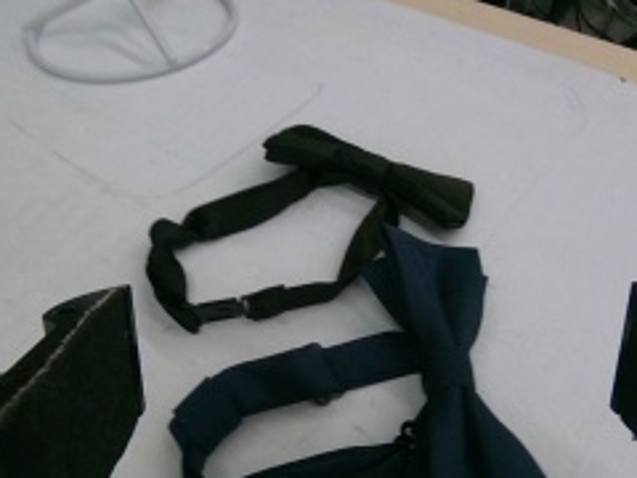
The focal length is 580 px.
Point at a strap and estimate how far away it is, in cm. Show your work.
Position in the image: (333, 163)
Edge pixels: (157, 298), (395, 164)
Apparent size = √((395 − 157)² + (298 − 164)²) = 273 px
Physical size ≈ 11.8 cm
Depth = focal length × physical size / apparent size = 580 × 11.8 / 273 = 25.1 cm
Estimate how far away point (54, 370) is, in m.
0.071
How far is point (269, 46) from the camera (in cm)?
36.3
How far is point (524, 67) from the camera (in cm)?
33.7
